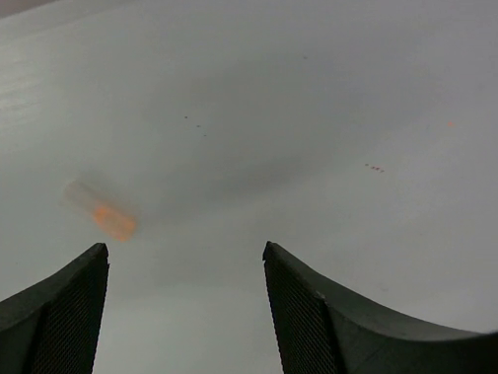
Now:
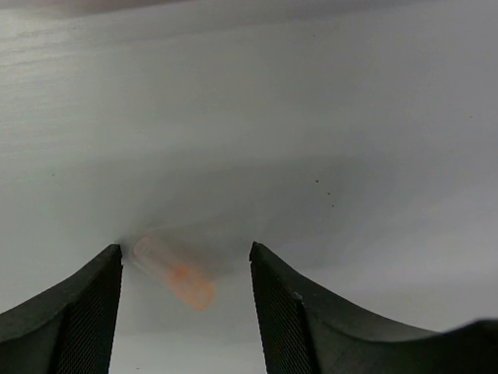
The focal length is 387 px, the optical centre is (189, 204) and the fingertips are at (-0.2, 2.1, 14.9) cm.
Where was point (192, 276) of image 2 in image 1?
[114, 214]
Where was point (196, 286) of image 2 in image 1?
[120, 222]
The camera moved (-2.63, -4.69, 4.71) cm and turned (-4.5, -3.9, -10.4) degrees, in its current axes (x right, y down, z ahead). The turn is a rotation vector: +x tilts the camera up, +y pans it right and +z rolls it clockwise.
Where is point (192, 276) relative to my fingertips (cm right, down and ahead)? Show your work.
Same point in image 1: (114, 214)
Lens distortion: small
With the camera's turn undone = (114, 214) rotated by (4.5, 3.9, 10.4) degrees = (143, 173)
Shift in y = 173 - 276 = -103 px
Pixels from centre = 173 - 204 = -31 px
Depth = (focal length * move down - pixels from centre * move ahead) / shift = (387 * (-4.69) - (-31) * 4.71) / (-103) = (-1815.03 - (-146.01)) / (-103) = -1669.02 / (-103) = 16.2 cm
Right of the camera = (x - centre x) * depth / focal length = (192 - 189) * 16.2 / 387 = 0.1 cm
Down from the camera = (y - centre y) * depth / focal length = (276 - 204) * 16.2 / 387 = 3.0 cm
Offset = (right, down, depth) - fingertips = (0.1, 3.0, 16.2) - (-0.2, 2.1, 14.9) = (0.3, 0.9, 1.3) cm
Is that point where the fingertips would close? maybe
